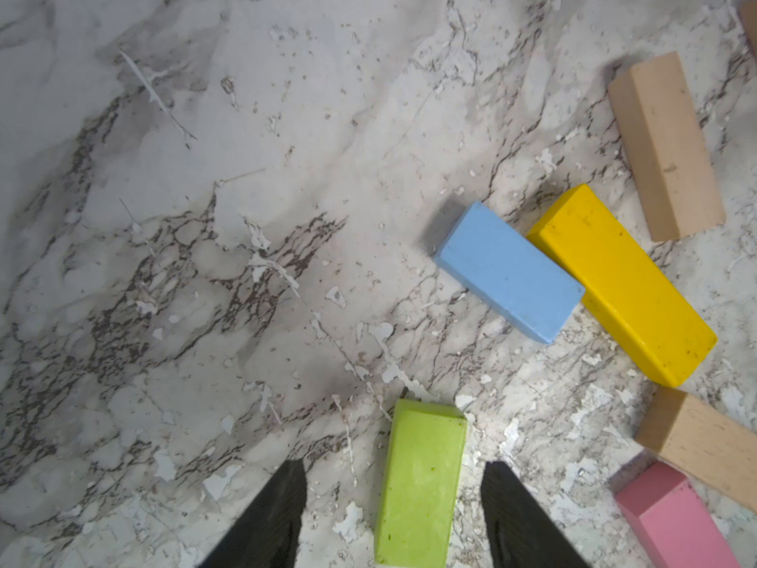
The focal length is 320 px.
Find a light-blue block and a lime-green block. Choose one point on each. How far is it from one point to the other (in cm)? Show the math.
Light-blue block: pixel (508, 273), depth ≈ 13.9 cm
Lime-green block: pixel (418, 481), depth ≈ 13.3 cm
Difference in the image plane ≈ 8.9 cm
Depth difference = 13.9 - 13.3 = 0.6 cm
Straight-line distance = √(difference in the image plane² + depth difference²) = √(8.9² + 0.6²) = 8.9 cm
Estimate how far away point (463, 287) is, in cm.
15.4
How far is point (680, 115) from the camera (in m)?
0.146
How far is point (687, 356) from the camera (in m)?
0.146
